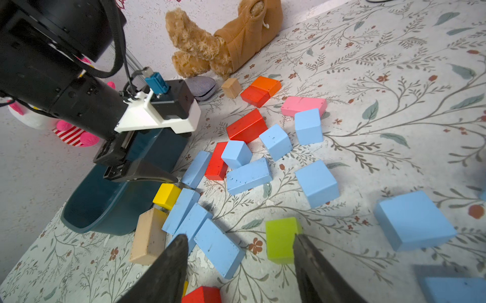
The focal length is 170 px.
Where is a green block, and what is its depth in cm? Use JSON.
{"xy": [282, 228], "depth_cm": 15.4}
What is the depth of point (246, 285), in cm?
16.8
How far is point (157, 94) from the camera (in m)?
0.18
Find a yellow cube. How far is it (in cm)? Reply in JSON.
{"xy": [169, 192], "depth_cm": 25.4}
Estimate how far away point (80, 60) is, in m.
0.17
